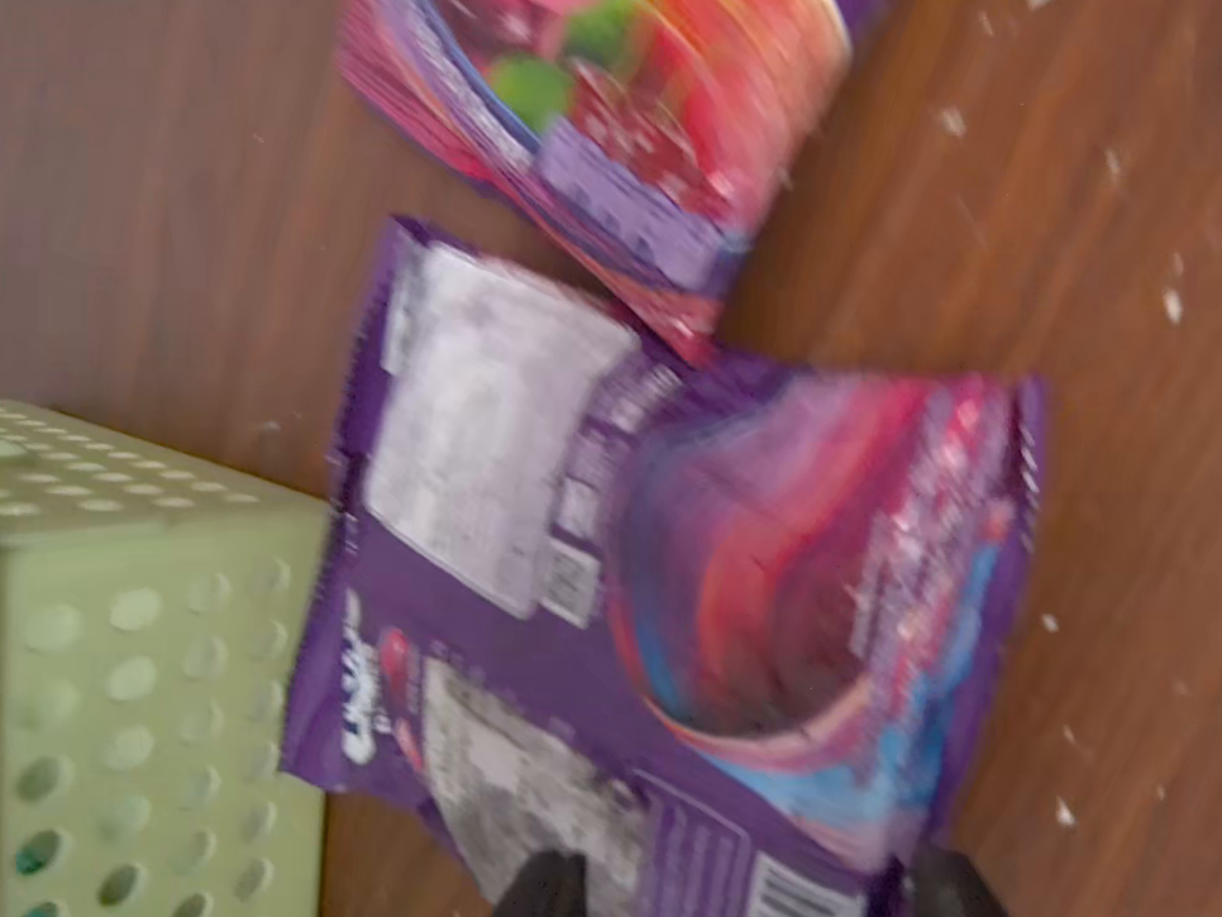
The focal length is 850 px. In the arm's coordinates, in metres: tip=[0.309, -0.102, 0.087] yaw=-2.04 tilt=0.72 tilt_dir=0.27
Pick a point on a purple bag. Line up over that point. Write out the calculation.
Purple bag: pixel (679, 600)
Going straight down, the gripper lands at: (860, 740)
Gap right in the image ≈ -0.030 m
Gap up in the image ≈ 0.017 m
Image right, in the arm's axes = (cos(yaw), sin(yaw)) = (cos(-2.04), sin(-2.04)) = (-0.452, -0.892)
Image up, in the arm's axes = (-sin(yaw), cos(yaw)) = (0.892, -0.452)
Move = gap right × image right + gap up × image up = -0.030 × (-0.452, -0.892) + 0.017 × (0.892, -0.452) = (0.029, 0.019) m
Target = tip + move = (0.309, -0.102) + (0.029, 0.019) = (0.338, -0.083) m
Length of the move = √(0.029² + 0.019²) = 0.035 m
Lined up before the move (within 0.02 m)? 0.035 ≥ 0.02, so no
